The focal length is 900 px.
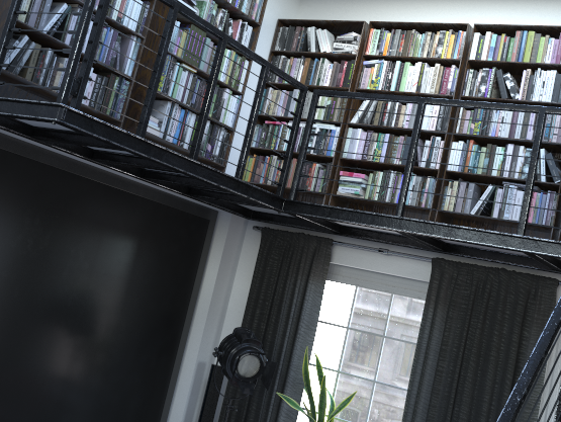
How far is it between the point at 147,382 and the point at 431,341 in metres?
2.22

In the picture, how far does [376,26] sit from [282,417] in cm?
316

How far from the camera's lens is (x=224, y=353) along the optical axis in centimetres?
656

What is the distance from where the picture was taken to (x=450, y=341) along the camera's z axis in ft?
21.1

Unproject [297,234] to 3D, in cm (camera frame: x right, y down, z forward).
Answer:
(14, 18, 728)

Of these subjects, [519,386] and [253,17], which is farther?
[253,17]

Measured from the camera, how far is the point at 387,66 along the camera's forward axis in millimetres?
6978

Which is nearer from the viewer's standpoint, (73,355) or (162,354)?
(73,355)

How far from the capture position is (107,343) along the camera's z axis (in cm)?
664

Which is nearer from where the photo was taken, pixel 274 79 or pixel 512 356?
pixel 512 356

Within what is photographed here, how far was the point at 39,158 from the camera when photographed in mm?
5852

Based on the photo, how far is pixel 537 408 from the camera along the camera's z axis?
6075mm

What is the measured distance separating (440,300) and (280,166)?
5.65 feet

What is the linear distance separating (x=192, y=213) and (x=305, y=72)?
1486mm

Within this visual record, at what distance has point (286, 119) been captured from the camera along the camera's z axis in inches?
293

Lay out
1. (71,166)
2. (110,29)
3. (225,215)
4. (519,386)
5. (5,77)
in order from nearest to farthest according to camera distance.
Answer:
(519,386) → (5,77) → (110,29) → (71,166) → (225,215)

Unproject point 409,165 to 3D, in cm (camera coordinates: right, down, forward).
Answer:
(86, -30, 595)

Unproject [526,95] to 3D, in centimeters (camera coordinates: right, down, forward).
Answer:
(176, -82, 633)

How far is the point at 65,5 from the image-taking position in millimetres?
5356

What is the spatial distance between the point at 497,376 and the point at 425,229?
1225mm

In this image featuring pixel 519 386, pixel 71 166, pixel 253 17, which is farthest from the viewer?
pixel 253 17

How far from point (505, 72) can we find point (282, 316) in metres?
2.57

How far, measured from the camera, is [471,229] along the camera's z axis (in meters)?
5.61
